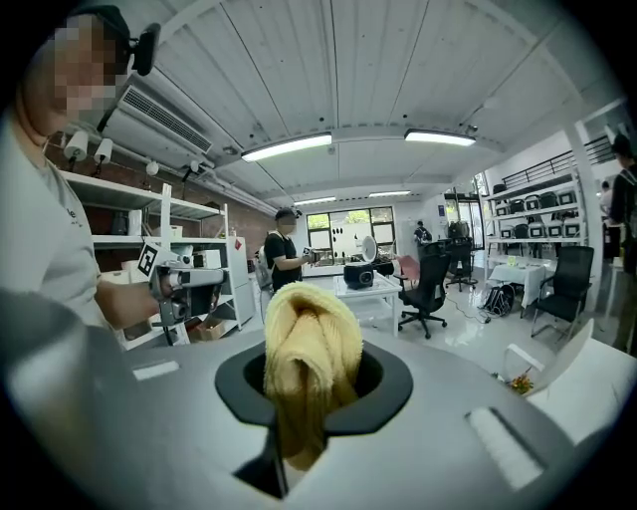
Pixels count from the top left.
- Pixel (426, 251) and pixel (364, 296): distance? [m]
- roughly 0.892m
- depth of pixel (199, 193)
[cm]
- roughly 219.4cm
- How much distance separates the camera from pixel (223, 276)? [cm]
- roughly 22.9cm
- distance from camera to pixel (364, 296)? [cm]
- roughly 122.8cm
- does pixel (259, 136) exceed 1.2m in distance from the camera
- yes
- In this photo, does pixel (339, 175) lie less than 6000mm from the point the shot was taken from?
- yes
